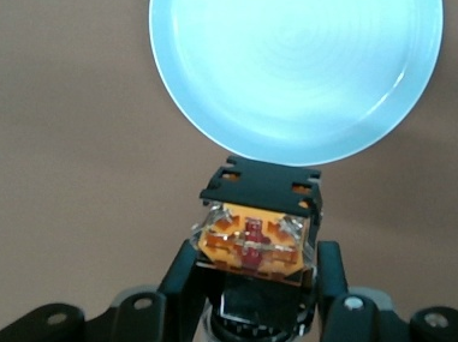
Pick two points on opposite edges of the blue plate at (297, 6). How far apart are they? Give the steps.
True span: about 18.6 cm
Opposite edges: (149, 17), (441, 17)
Apparent span = 441 - 149 = 292 px
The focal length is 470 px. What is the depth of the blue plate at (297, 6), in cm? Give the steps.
Depth = focal length * true span / apparent span = 470 * 18.6 / 292 = 29.9 cm
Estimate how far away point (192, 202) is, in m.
0.343
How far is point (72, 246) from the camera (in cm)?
35.3
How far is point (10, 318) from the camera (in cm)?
36.9
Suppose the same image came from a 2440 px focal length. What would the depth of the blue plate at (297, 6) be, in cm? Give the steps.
Depth = focal length * true span / apparent span = 2440 * 18.6 / 292 = 155.4 cm
